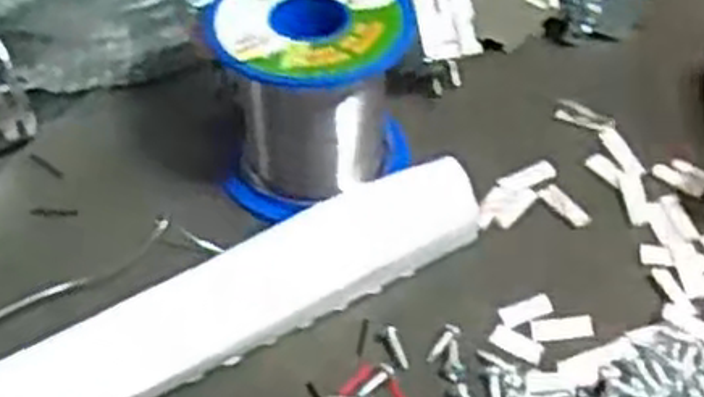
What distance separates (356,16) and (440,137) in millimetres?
71

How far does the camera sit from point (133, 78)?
40.2 centimetres

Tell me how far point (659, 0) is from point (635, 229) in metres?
0.13

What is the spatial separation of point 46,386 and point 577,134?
0.689 feet

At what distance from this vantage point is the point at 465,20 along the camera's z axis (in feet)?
1.29

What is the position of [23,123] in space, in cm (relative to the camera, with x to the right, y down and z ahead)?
(-11.2, -2.6, 37.0)

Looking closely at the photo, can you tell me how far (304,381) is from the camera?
1.057 feet

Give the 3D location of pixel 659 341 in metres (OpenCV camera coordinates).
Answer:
(0.094, 0.044, 0.330)

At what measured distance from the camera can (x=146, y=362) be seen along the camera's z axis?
30.9 centimetres

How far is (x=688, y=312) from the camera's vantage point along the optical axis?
342 mm

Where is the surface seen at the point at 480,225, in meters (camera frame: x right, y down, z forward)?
(0.043, 0.009, 0.367)

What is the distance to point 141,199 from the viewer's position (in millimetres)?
369

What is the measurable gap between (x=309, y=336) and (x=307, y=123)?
0.07 metres

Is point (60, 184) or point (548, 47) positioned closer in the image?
point (60, 184)

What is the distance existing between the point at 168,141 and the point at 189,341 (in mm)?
97

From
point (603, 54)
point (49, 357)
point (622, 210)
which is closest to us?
point (49, 357)

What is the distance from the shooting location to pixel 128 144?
1.272 ft

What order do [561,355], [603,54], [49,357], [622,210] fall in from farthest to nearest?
1. [603,54]
2. [622,210]
3. [561,355]
4. [49,357]

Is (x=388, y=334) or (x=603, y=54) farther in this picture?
(x=603, y=54)

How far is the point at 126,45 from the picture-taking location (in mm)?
399

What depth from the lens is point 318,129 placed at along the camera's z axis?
0.36m

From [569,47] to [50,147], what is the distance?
204mm
